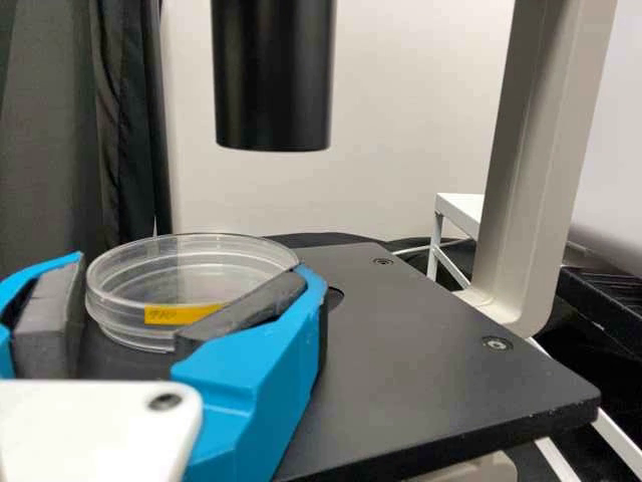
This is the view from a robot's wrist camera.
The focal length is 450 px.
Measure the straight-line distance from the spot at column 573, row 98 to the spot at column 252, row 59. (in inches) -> About 5.5 inches
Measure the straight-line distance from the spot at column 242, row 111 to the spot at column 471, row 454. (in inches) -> About 5.5 inches
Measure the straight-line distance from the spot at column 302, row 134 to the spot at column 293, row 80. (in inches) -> About 0.7 inches
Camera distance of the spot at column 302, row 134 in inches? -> About 6.7 inches
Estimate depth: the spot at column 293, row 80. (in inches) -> About 6.5 inches
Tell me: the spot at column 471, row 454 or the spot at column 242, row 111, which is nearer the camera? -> The spot at column 471, row 454
